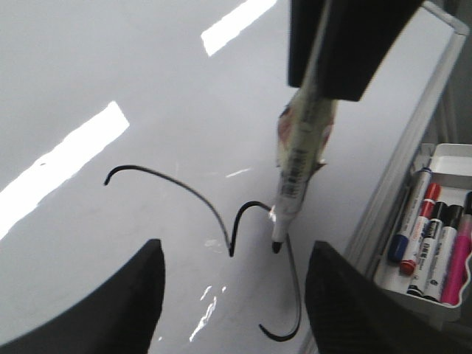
[request] What is the Euclidean distance from the gripper fingertips to the taped marker pen at pixel (435, 284)? Answer in centimeters.
[reply] 36.2
